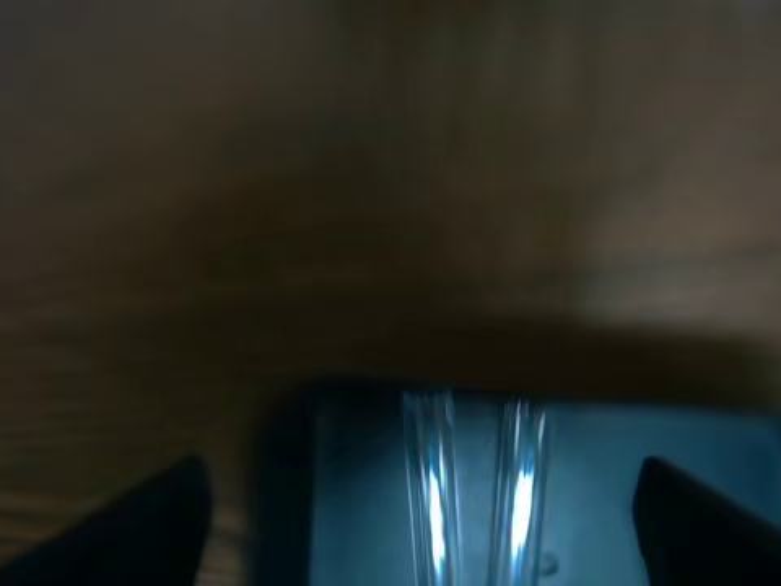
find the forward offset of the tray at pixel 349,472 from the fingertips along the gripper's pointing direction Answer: The fingertips would draw even with the tray at pixel 349,472 after a forward move of 2.5 inches.
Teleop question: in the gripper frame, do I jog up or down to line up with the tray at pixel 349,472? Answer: For pointing at the tray at pixel 349,472, the required vertical shift in the gripper frame is down.
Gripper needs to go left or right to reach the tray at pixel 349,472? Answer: The lateral correction needed for the tray at pixel 349,472 is to the left.
